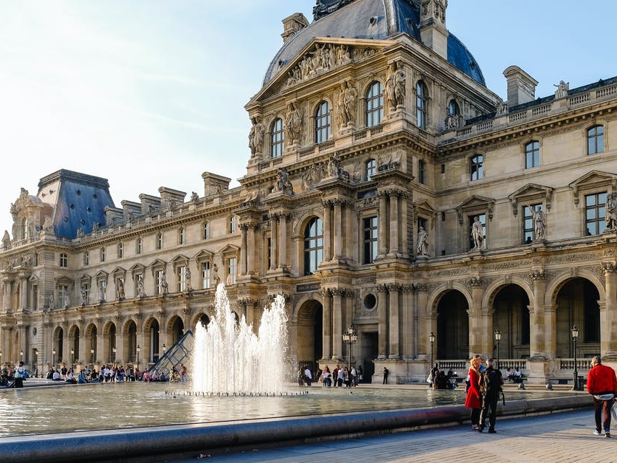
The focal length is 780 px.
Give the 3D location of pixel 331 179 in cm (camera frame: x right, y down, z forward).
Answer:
(138, -322, 4774)

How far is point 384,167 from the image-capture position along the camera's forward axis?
45.5m

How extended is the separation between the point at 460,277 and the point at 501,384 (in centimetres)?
2612

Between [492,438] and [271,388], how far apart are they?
1981cm

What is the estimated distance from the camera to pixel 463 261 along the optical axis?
4273 centimetres

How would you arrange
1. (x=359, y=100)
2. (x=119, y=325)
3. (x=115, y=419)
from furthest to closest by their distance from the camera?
(x=119, y=325) > (x=359, y=100) > (x=115, y=419)

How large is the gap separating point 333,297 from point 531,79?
20.6 meters

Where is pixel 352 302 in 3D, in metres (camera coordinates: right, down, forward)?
(2.68, 4.32, 47.35)

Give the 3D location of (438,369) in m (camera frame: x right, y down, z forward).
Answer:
(6.33, 6.75, 37.94)

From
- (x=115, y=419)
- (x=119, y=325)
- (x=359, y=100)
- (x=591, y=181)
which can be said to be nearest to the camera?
(x=115, y=419)

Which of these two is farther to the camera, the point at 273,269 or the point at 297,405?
the point at 273,269

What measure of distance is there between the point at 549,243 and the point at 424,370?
10.1 meters

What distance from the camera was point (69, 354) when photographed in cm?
7980

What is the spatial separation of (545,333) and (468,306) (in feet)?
22.7

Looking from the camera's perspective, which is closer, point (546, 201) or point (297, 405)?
point (297, 405)

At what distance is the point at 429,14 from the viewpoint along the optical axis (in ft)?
167

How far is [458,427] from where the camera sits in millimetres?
17781

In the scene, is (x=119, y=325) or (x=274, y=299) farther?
(x=119, y=325)

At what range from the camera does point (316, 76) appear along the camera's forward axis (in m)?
51.2

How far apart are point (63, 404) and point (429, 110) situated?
3190cm

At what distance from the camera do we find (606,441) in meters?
15.0

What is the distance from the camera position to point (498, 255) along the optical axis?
136 feet

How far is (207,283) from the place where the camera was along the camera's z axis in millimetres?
66710
